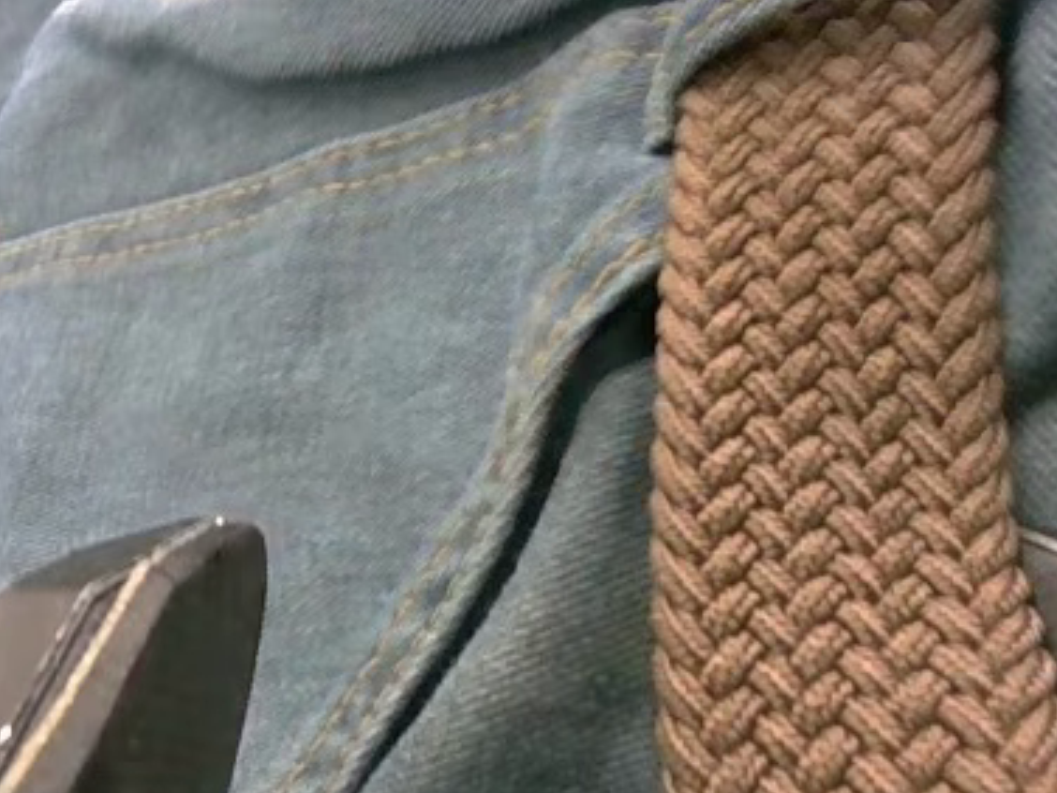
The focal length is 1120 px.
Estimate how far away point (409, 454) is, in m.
0.152
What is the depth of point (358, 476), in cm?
15.7
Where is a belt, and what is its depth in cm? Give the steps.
Position in the image: (858, 597)
Edges: (656, 653), (1030, 588)
Apparent size = √((1030 - 656)² + (653 - 588)²) = 380 px
True size ≈ 3.0 cm
Distance = focal length × true size / apparent size = 1120 × 3.0 / 380 = 8.8 cm
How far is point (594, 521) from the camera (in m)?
0.115
